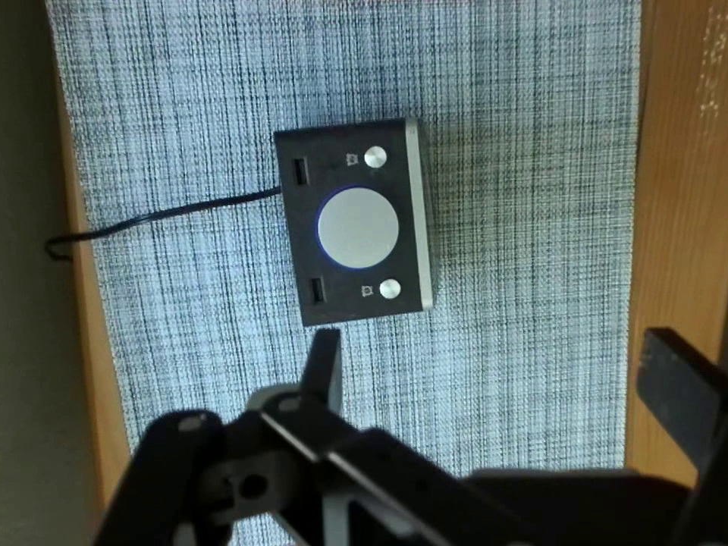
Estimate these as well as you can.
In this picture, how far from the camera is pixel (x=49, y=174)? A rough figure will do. That's 33 cm.
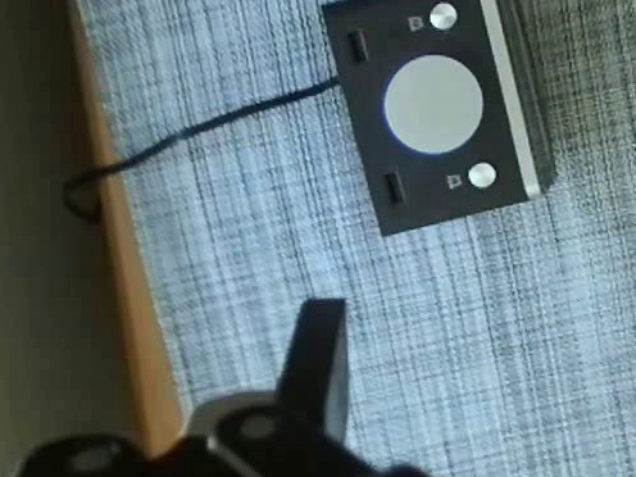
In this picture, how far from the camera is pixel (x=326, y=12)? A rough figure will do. That's 37 cm.
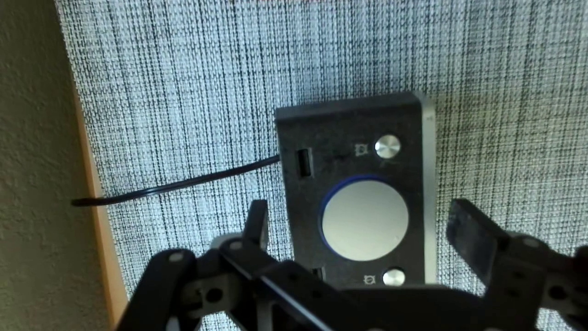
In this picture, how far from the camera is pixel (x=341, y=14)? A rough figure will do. That's 19 cm.
